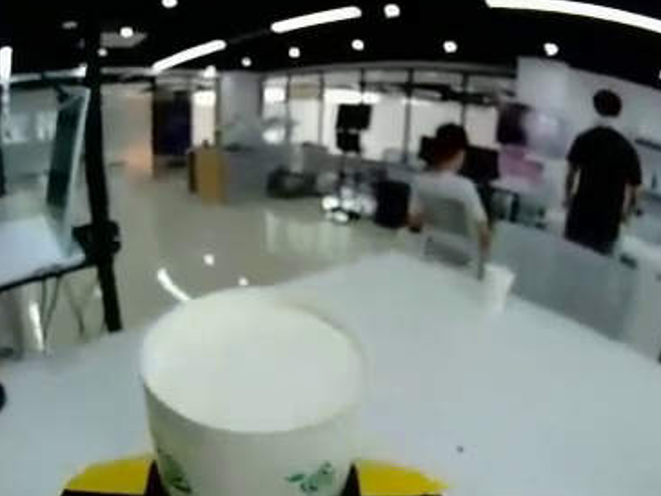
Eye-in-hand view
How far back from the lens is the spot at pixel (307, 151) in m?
6.78
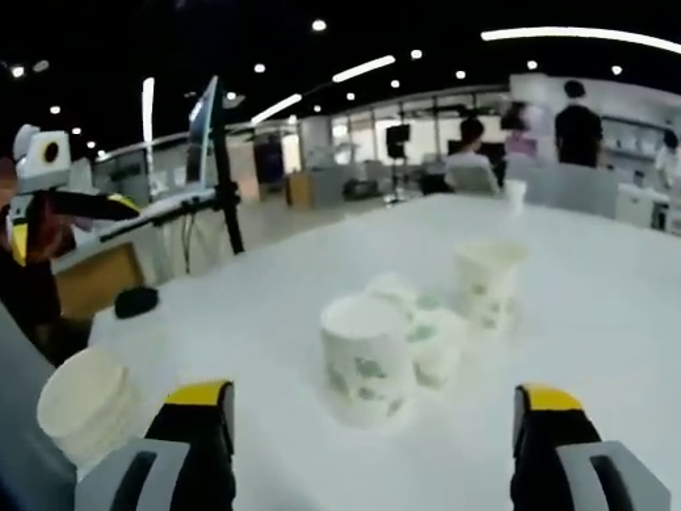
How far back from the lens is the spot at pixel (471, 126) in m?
2.02
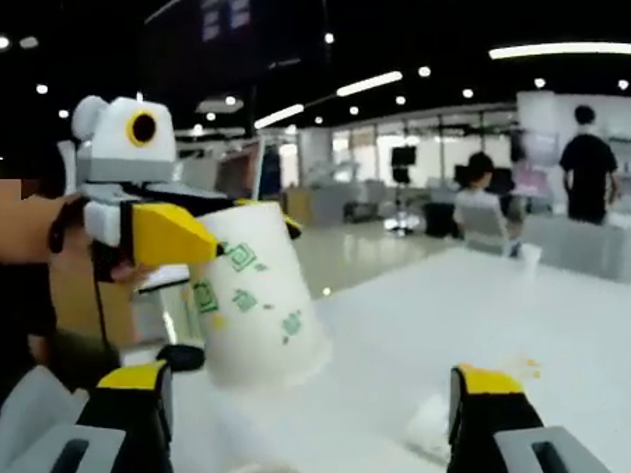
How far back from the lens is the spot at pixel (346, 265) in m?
4.01
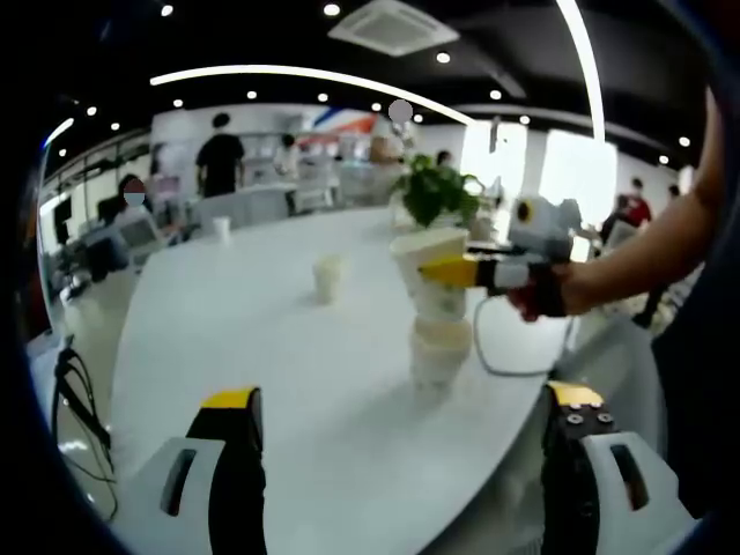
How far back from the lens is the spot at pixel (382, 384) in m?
0.33
